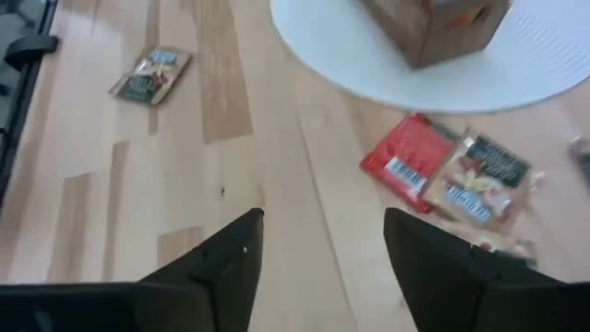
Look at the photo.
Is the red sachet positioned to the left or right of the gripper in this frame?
right

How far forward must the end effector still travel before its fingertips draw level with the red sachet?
13.4 centimeters

